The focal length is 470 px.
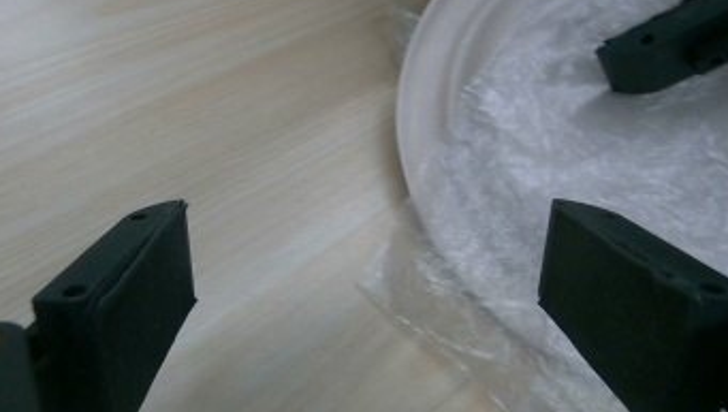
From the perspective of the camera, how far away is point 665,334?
6.1 centimetres

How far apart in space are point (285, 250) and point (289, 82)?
2.84 inches

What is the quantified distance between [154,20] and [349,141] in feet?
0.315

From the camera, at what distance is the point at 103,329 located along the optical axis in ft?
0.197

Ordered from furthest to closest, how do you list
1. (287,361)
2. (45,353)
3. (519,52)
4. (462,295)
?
(519,52) > (462,295) > (287,361) > (45,353)

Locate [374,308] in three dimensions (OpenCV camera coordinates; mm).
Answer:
(3, 31, 142)

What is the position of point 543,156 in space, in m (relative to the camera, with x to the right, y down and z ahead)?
(0.063, -0.017, 0.167)

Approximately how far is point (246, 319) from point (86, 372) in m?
0.072

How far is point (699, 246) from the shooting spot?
159mm

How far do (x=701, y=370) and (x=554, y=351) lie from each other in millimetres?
84

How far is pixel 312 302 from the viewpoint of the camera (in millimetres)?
138

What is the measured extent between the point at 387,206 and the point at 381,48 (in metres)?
0.079

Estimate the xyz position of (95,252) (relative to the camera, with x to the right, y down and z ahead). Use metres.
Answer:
(-0.042, 0.007, 0.070)

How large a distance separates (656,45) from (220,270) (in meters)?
0.135

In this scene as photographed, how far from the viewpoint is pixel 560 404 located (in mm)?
137

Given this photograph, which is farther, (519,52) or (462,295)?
(519,52)

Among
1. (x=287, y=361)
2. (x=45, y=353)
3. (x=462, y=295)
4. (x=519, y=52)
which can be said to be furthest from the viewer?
(x=519, y=52)

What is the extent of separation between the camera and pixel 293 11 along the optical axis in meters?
0.201

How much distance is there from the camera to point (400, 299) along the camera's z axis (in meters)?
0.144

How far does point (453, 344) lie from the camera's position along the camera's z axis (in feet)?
0.462

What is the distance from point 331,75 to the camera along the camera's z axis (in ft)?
0.611

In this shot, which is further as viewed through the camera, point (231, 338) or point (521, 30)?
point (521, 30)

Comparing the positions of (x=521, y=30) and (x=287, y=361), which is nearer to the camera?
(x=287, y=361)
